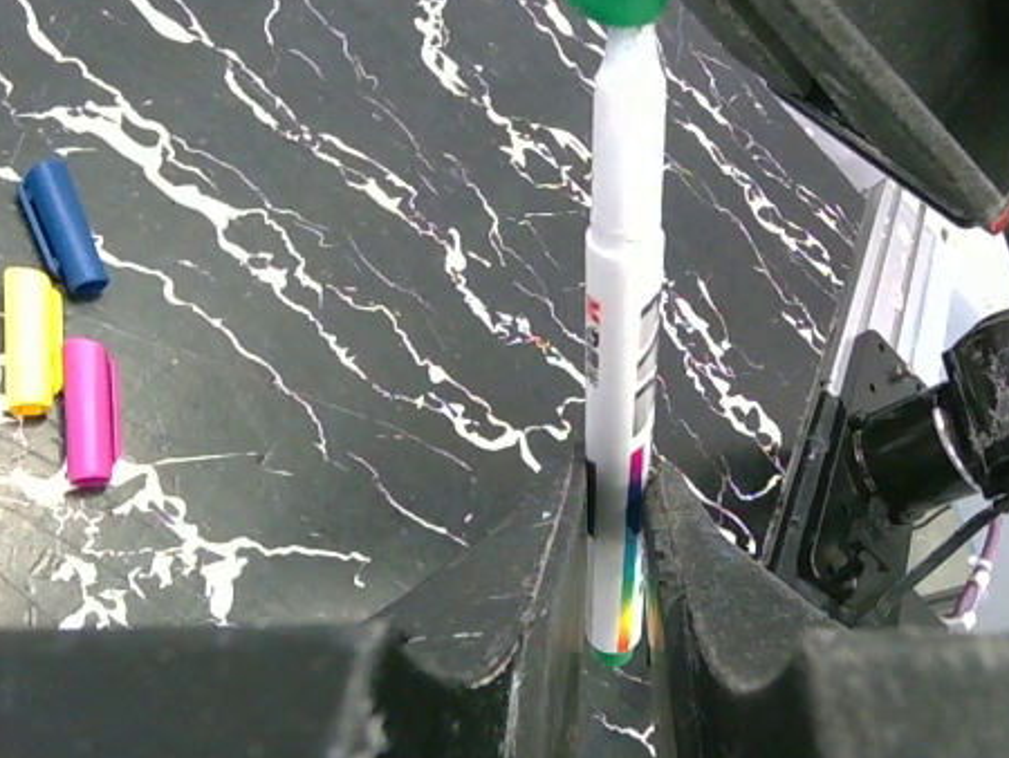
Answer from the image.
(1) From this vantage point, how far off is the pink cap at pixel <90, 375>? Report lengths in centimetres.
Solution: Somewhere near 24.9 cm.
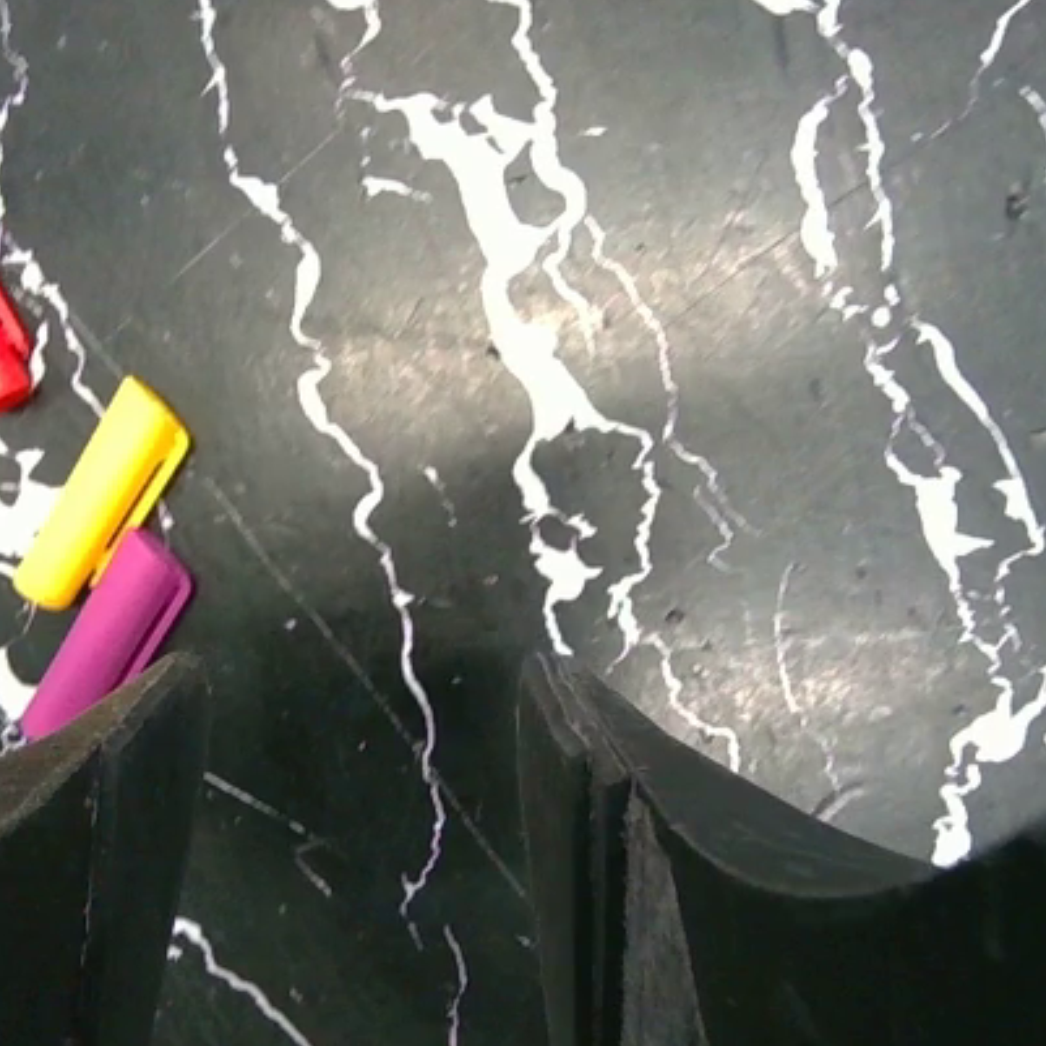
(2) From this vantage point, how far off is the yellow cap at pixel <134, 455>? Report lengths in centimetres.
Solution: Somewhere near 17.4 cm.
